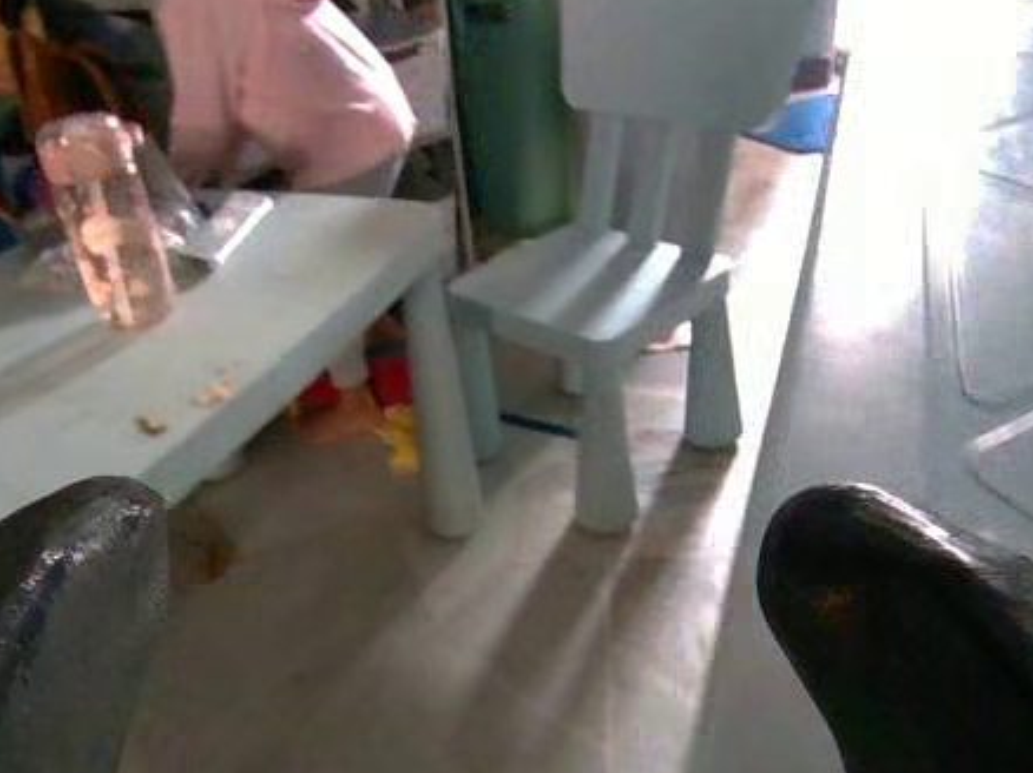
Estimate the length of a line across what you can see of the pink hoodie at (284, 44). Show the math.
True span ≈ 23.1 cm
Edge pixels: (175, 100), (344, 15)
Span in the image = sqrt((344 - 175)^2 + (100 - 15)^2) = 189 px
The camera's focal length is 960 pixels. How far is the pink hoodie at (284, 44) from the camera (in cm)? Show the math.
Distance from the camera = focal length * true span / span in the image = 960 * 23.1 / 189 = 117.3 cm
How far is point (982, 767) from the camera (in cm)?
7.0
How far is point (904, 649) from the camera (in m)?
0.078
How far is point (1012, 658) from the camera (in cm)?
6.7
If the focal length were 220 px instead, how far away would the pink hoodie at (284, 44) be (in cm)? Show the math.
Distance from the camera = focal length * true span / span in the image = 220 * 23.1 / 189 = 26.9 cm
